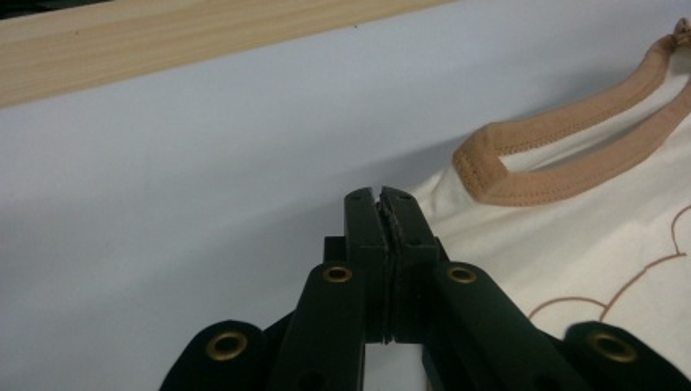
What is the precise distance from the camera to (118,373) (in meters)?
0.128

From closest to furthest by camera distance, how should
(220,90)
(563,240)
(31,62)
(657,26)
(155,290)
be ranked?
(155,290), (563,240), (220,90), (31,62), (657,26)

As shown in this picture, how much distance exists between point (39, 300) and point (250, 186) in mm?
91

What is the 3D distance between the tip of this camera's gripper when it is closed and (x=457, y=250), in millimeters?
54

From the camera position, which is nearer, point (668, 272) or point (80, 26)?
point (668, 272)

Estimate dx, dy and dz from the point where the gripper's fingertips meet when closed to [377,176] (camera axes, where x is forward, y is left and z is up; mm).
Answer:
(60, -6, 17)

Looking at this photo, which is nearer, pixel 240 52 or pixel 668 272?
pixel 668 272

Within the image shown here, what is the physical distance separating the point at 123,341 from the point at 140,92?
123 millimetres

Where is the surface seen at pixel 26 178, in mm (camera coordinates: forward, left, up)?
(157, 143, 8)

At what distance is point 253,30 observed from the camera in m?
0.241

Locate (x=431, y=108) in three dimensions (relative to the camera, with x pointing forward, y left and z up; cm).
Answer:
(19.6, -4.7, 4.9)

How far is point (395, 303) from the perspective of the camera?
7.9 centimetres

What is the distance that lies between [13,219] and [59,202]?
1.7 centimetres

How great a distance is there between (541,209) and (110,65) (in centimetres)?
25.6

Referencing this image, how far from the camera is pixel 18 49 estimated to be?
0.213 metres

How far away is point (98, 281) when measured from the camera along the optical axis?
141 mm

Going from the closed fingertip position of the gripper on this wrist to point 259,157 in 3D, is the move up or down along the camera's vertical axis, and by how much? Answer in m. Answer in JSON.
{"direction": "up", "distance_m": 0.026}

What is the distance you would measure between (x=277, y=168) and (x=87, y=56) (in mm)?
153

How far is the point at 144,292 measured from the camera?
14.1 cm

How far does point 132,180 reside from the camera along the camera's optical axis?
0.162 meters

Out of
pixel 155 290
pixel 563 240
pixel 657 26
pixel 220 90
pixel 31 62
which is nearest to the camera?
pixel 155 290

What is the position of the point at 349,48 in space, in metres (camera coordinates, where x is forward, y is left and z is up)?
(0.212, -0.002, 0.089)

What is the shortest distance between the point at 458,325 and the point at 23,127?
211 mm

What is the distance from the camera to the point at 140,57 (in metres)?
0.220

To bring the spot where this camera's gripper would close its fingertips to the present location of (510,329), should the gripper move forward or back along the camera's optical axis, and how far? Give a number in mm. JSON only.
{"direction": "back", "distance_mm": 56}

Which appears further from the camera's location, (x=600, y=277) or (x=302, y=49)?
(x=302, y=49)

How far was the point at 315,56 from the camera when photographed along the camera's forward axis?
0.206m
